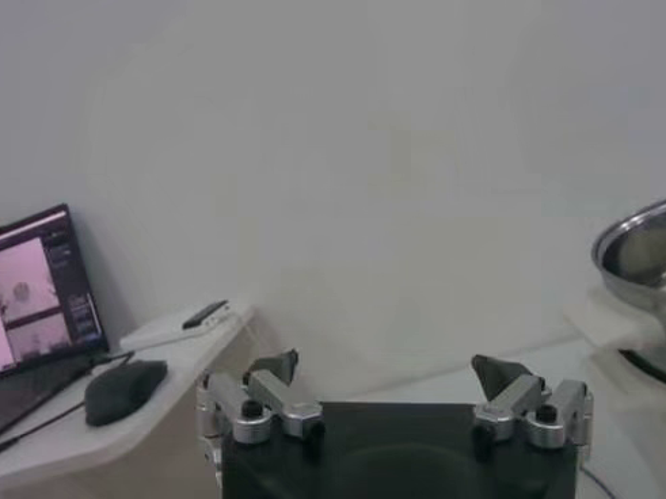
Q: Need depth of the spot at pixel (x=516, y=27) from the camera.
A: approx. 57.2 cm
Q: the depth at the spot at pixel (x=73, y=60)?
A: approx. 70.2 cm
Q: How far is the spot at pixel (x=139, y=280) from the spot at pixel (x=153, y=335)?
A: approx. 12.0 cm
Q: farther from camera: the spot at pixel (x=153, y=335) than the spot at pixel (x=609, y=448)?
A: yes
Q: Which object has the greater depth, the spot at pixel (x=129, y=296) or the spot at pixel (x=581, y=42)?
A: the spot at pixel (x=129, y=296)
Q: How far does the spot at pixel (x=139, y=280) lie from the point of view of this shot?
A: approx. 76.7 cm
